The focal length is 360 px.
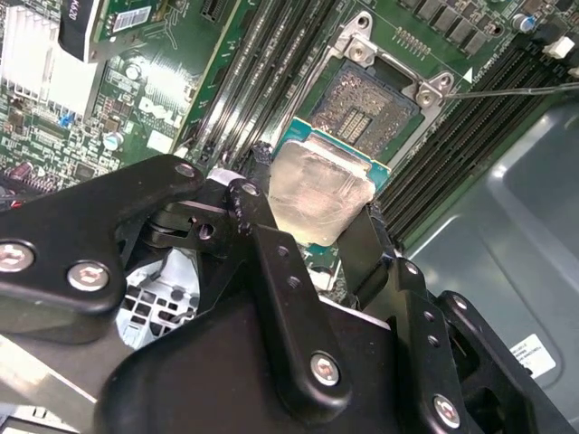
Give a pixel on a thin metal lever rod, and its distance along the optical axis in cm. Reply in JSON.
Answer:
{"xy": [516, 91], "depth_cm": 19.4}

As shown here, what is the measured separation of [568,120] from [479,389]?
17.7 centimetres

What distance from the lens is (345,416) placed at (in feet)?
0.21

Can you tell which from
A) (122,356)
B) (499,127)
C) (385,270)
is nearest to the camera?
(122,356)

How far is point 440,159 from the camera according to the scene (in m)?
0.22

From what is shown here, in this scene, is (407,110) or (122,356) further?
(407,110)

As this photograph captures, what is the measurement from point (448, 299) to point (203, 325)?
7.9 centimetres

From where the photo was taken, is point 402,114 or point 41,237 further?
point 402,114

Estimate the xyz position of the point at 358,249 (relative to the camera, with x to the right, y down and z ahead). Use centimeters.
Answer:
(2.8, 1.3, 14.0)

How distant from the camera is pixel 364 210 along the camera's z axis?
147 millimetres

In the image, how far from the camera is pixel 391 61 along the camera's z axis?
0.613 feet

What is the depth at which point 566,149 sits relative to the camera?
0.620 ft

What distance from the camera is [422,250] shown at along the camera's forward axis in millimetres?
252

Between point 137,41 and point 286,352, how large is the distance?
16.9 centimetres

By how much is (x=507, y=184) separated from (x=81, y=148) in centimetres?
26.0

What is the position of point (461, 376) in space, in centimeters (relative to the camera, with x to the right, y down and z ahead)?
(4.8, 4.4, 9.7)

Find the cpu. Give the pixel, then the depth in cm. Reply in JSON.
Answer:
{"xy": [321, 190], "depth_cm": 14.3}

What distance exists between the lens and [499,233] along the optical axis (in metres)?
0.20

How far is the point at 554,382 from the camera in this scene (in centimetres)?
14.5
